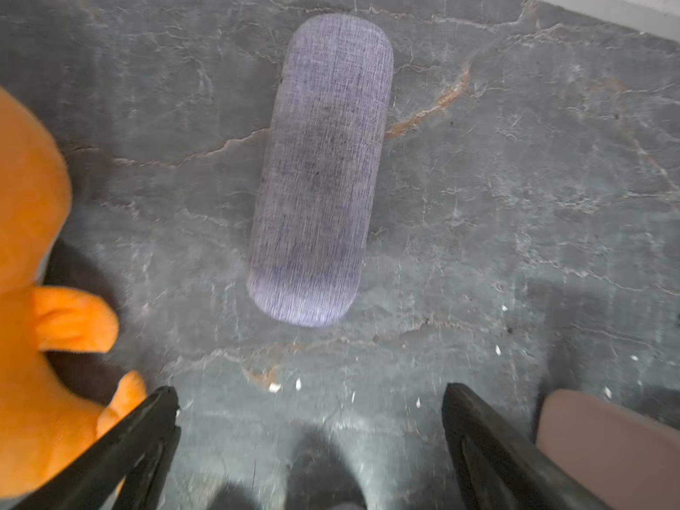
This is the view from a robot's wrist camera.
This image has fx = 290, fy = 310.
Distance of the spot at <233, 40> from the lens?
Roughly 178 millimeters.
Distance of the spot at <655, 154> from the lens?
Roughly 208 millimeters.
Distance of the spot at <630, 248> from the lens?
Roughly 204 millimeters.
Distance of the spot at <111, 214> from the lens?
Roughly 166 millimeters.
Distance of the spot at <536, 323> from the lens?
Roughly 195 millimeters.
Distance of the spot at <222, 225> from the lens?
Roughly 175 millimeters.
